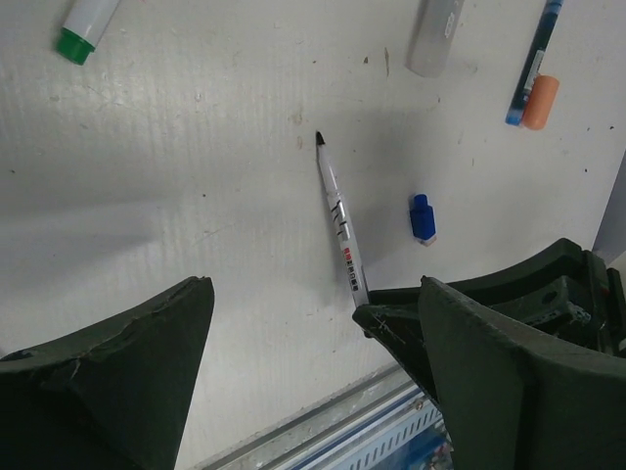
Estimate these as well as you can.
- How far left/right must the TCP travel to sit in line with the blue pen located at [546, 19] (centimetres)? Answer in JSON. Count left as positive.
- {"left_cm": -17.9}
- Please estimate how far the orange cap located at [542, 98] lies ahead of the gripper tips along its pointing axis. Answer in centimetres. Answer in JSON.
- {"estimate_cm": 20.6}
- left or right of the gripper, the orange cap located at [542, 98]? Answer in JSON.
- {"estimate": "right"}
- What depth does the camera see the blue pen located at [546, 19] at (centimetres)? Answer in JSON.
- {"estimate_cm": 29.6}
